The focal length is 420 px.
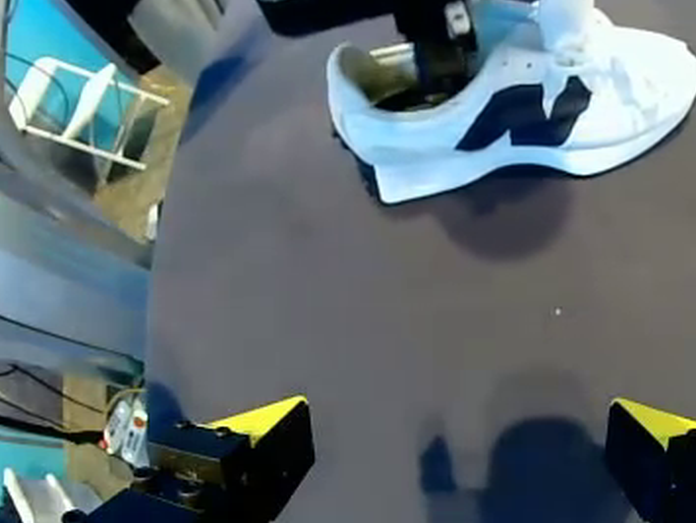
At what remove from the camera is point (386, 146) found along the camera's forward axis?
10.81 inches

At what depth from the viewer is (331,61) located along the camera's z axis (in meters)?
0.245

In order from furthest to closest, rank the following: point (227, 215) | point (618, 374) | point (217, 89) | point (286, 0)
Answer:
point (217, 89) > point (227, 215) > point (618, 374) > point (286, 0)

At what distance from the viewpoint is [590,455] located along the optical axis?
0.209m

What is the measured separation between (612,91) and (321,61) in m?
0.320

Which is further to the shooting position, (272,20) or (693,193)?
(693,193)

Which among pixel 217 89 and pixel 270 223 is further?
pixel 217 89

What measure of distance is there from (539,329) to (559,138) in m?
0.133

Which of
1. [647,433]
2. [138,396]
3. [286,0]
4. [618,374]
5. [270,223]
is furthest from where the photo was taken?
[138,396]

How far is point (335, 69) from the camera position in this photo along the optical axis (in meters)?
0.245

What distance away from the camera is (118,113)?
7.061 feet

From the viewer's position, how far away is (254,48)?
0.510 metres

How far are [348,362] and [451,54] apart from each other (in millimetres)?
219

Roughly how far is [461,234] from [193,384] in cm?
27.6

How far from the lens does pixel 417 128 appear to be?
256 mm

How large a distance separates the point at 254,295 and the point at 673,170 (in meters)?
0.362

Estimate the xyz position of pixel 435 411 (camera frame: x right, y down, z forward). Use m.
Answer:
(0.055, 0.102, 0.263)

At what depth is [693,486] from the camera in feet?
0.173

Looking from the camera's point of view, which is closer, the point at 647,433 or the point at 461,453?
the point at 647,433

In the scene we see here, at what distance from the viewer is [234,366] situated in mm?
345

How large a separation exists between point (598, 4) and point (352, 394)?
0.446 meters

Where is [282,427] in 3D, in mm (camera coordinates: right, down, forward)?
(-18, 40, 97)

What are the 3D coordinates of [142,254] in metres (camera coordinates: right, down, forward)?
(-0.431, -0.012, 0.782)
